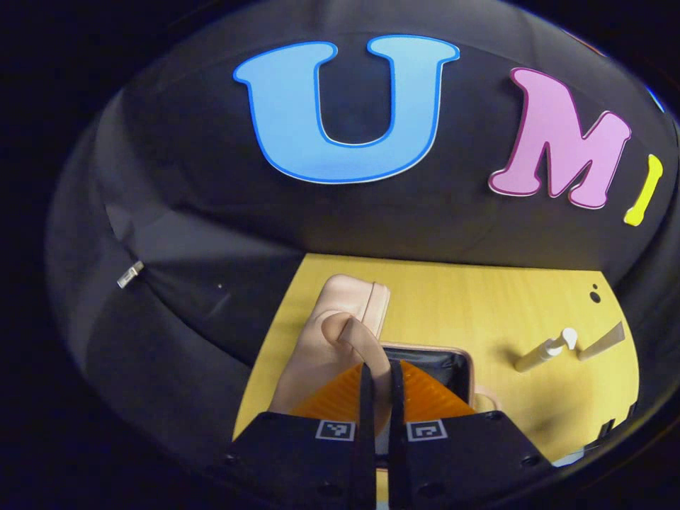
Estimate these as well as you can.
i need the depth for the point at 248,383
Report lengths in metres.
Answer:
0.414 metres
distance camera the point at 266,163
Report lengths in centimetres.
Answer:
37.6 centimetres
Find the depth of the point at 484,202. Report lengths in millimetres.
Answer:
372 millimetres
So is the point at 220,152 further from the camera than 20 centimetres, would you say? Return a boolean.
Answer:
true
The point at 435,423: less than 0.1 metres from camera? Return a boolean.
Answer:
true
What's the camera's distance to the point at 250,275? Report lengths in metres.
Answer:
0.717 metres
